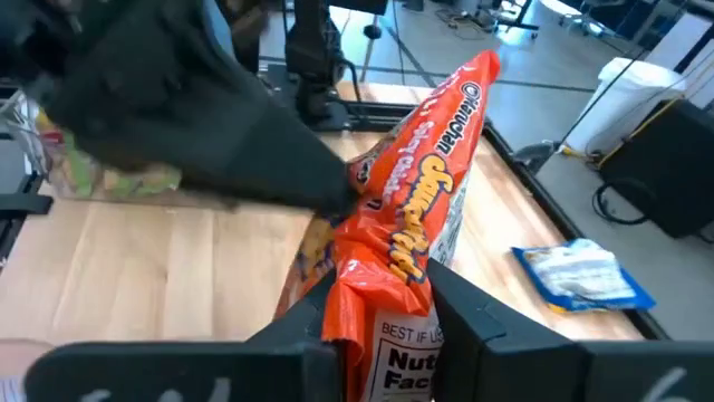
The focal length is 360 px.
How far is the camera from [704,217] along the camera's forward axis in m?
1.92

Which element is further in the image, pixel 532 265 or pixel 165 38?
pixel 532 265

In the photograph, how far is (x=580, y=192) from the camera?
2.20 m

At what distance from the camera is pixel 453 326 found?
7.5 cm

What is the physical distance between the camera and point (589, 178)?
92.09 inches

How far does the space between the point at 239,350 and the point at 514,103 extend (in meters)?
3.28

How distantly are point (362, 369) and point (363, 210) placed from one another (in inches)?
1.52

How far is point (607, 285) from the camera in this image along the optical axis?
0.47 m

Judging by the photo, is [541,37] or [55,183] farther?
[541,37]

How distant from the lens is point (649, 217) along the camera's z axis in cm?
210.5

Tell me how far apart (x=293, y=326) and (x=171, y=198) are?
17.98 inches

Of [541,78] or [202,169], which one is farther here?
[541,78]

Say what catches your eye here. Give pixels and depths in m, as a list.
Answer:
- packet (418, 195): 0.093 m

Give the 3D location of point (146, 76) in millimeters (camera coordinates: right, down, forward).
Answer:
(-61, -37, 106)

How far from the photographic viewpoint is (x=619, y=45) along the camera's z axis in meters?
4.43

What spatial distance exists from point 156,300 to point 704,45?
340.4cm

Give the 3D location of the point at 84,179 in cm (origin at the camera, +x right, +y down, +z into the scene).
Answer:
(-32.3, -2.9, 43.0)

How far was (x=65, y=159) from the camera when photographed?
419mm
